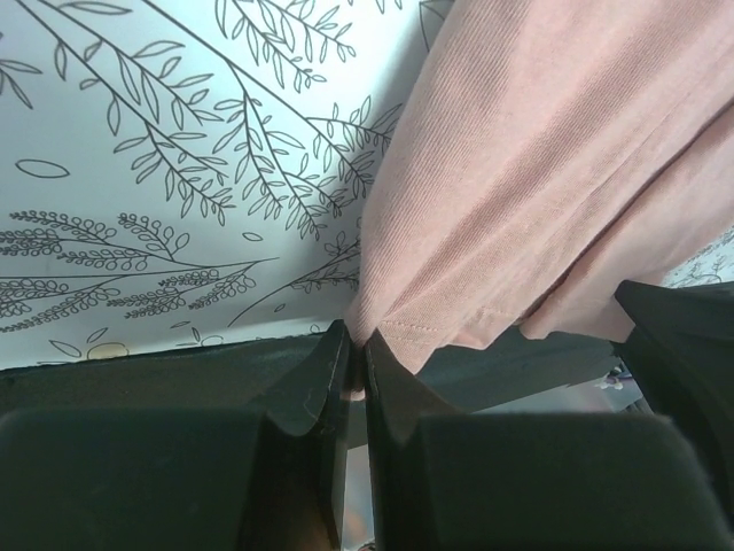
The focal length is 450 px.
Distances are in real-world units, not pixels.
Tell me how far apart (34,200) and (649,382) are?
29.4cm

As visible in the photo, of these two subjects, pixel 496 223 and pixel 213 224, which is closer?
pixel 213 224

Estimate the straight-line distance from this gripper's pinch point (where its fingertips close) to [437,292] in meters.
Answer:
0.035

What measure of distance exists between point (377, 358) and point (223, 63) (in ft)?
0.237

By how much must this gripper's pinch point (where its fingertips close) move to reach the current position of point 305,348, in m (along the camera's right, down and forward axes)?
(-0.019, 0.008, 0.022)

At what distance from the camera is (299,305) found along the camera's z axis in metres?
0.148

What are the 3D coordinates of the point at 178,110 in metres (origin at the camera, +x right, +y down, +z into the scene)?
(-0.034, -0.032, 0.086)

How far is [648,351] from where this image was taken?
0.833 feet

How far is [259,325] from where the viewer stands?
14.6 centimetres

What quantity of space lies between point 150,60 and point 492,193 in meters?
0.099

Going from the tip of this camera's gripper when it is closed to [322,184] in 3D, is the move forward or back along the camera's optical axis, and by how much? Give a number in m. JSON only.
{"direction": "back", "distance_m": 0.035}

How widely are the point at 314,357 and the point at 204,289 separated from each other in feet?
0.126

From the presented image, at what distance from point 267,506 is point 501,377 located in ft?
0.904

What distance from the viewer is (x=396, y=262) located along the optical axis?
128mm

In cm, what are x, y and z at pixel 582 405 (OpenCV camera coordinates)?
(25.1, 14.1, 50.1)

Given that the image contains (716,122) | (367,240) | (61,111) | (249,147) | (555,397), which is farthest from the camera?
(555,397)

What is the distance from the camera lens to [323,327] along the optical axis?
0.164m

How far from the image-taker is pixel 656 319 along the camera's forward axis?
0.232 metres

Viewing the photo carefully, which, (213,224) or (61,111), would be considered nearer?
(61,111)

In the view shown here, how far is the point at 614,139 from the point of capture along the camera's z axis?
145 mm

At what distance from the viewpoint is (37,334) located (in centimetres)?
11.1

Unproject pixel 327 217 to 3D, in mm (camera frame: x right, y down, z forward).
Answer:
(-8, -17, 123)

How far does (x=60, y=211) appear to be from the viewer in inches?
3.57

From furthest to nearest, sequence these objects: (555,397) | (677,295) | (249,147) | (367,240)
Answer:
1. (555,397)
2. (677,295)
3. (367,240)
4. (249,147)

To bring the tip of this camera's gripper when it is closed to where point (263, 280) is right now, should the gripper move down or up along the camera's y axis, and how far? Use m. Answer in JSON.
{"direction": "up", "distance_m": 0.018}

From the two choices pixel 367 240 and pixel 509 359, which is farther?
pixel 509 359
